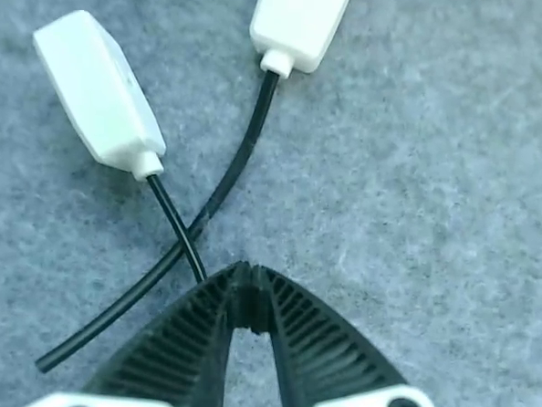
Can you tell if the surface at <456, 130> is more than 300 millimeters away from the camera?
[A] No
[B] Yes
A
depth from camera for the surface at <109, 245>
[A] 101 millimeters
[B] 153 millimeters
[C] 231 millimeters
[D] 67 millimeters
B
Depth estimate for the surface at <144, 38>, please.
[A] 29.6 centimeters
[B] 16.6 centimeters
B
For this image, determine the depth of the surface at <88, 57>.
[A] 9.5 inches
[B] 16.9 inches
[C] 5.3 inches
C
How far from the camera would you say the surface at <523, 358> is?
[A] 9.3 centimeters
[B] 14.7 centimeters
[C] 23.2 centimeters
B
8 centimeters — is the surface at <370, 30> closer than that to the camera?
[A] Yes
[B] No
B
